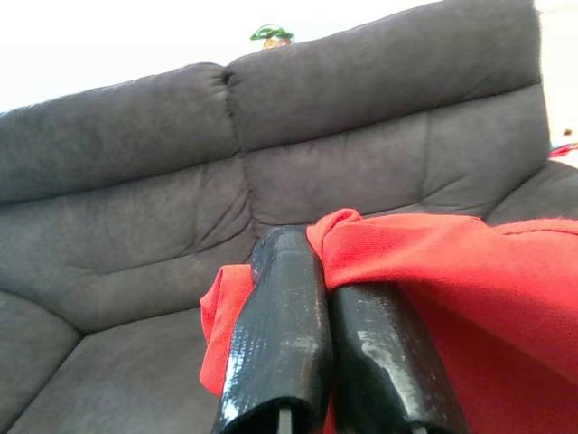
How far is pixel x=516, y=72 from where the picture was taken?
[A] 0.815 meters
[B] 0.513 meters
A
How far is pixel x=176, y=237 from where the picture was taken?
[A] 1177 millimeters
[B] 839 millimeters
B
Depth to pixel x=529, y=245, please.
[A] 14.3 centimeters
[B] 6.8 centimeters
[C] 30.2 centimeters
B
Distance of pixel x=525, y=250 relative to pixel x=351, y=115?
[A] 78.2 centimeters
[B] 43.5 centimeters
A
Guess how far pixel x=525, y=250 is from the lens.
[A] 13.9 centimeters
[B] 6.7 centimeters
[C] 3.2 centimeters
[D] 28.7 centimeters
B
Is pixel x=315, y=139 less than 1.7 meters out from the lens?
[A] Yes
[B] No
A
